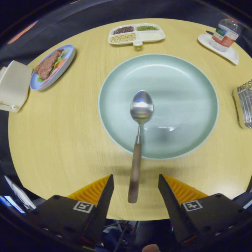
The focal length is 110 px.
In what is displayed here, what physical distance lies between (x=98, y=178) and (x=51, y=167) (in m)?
0.150

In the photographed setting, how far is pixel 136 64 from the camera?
18.8 centimetres

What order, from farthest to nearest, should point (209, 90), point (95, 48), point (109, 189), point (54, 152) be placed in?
point (95, 48)
point (54, 152)
point (209, 90)
point (109, 189)

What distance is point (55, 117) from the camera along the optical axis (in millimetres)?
243

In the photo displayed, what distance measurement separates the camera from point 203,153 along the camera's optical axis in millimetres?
156

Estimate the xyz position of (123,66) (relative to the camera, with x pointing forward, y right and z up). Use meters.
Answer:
(0.185, -0.007, 0.129)

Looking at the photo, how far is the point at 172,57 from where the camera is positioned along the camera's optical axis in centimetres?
16.4

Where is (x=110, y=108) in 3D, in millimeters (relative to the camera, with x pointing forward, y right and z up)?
(193, -26, 34)

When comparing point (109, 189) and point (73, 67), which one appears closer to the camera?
point (109, 189)

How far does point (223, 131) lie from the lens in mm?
150

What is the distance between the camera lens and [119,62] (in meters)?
0.221

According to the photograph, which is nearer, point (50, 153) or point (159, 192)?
point (159, 192)

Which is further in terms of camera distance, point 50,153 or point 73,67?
point 73,67

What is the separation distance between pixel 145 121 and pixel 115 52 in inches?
8.86

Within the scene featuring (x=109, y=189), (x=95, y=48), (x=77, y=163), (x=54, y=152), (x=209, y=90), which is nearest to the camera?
(x=109, y=189)

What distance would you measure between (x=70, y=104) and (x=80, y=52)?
223 millimetres

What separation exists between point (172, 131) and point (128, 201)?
144 millimetres

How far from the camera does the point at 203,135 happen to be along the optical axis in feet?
0.490

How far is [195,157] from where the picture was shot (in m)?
0.159

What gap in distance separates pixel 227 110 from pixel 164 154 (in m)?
0.164

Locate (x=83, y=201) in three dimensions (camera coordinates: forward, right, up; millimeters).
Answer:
(74, -42, -78)

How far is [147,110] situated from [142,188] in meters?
0.159

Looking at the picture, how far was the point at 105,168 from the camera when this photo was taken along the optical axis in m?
0.195
